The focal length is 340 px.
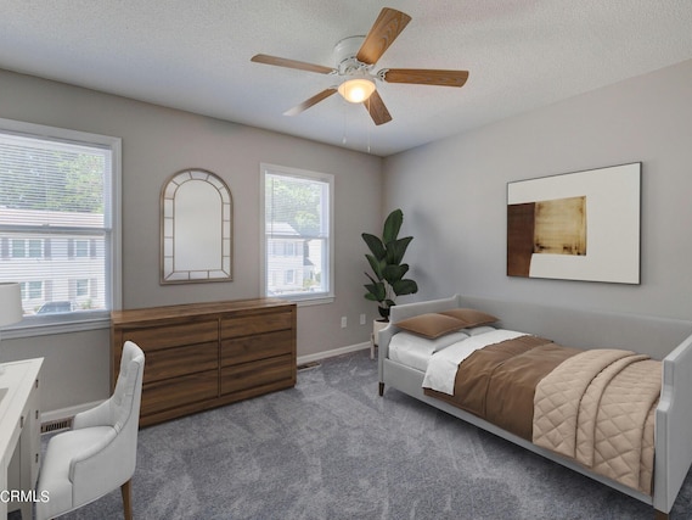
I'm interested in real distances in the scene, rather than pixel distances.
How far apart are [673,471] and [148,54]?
3.80 m

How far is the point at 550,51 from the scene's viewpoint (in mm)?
2321

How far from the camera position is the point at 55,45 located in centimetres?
210

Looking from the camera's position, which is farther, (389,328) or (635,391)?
(389,328)

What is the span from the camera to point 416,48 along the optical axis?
87.7 inches

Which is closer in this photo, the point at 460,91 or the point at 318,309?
the point at 460,91

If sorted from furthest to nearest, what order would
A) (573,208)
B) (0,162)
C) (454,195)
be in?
1. (454,195)
2. (573,208)
3. (0,162)

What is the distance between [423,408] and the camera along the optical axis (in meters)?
2.94

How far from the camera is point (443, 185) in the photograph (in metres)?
4.10

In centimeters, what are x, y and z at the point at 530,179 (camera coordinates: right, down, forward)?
(175, -77, 333)

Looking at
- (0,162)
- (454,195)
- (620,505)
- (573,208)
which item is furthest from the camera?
(454,195)

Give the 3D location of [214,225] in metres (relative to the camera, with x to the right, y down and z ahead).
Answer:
(-1.33, -0.34, 3.36)

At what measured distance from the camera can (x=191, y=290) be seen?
3246mm

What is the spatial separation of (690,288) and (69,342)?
184 inches

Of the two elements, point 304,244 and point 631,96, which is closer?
point 631,96

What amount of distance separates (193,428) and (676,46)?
4255 mm

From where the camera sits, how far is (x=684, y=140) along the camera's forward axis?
2.54 metres

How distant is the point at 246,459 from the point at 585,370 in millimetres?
2174

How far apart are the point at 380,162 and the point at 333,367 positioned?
2.84 metres

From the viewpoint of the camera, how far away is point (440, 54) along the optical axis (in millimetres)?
2309

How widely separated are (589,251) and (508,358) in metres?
1.23

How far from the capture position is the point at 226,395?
288 cm

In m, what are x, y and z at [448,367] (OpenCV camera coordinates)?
(0.76, 0.80, 2.59)
